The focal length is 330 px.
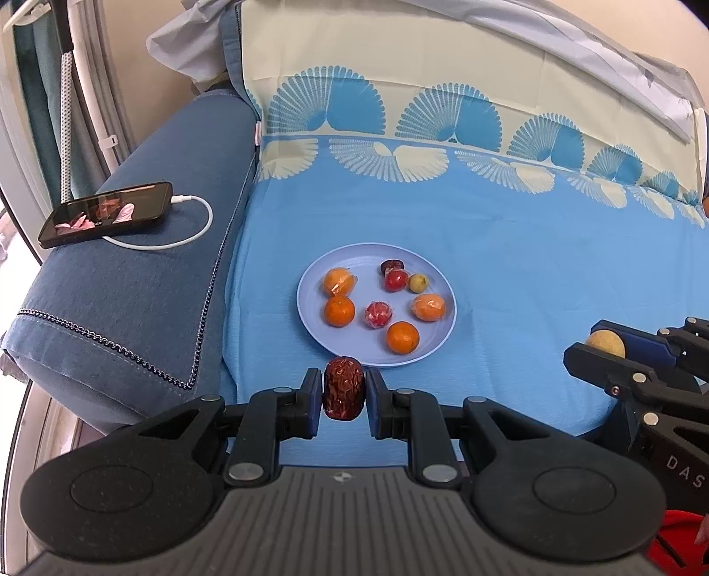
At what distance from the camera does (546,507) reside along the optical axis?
4.5cm

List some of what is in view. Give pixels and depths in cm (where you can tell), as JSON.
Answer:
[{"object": "black smartphone", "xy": [107, 214], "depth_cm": 26.7}, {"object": "bright blue bedsheet", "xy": [510, 248], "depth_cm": 50.6}, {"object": "round pale blue plate", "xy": [369, 346], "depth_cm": 37.6}, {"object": "white charging cable", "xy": [210, 219]}, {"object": "wrinkled dark red dried date", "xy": [344, 389], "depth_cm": 13.0}, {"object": "dark blue sofa armrest", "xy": [133, 301], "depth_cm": 24.3}]

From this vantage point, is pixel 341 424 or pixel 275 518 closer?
pixel 275 518

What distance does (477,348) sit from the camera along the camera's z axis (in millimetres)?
378

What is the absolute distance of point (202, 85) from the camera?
60.6cm

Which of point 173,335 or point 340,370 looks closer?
point 340,370

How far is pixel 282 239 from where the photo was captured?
0.50 m

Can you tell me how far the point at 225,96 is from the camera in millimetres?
581

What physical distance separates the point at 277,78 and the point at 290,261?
0.43 m

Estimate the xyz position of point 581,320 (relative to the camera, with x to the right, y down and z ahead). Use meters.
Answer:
(0.359, 0.038, 0.408)

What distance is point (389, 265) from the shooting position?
443 millimetres

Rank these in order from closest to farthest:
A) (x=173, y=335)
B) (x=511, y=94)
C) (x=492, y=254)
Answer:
(x=173, y=335)
(x=492, y=254)
(x=511, y=94)

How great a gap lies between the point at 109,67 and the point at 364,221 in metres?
0.90

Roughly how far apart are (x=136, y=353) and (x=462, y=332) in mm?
356

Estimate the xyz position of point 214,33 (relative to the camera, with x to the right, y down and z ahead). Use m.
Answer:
(-0.286, -0.572, 0.506)

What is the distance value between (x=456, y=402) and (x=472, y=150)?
2.083ft

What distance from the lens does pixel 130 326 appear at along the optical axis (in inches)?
9.11

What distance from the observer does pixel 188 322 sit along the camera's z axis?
0.31 m
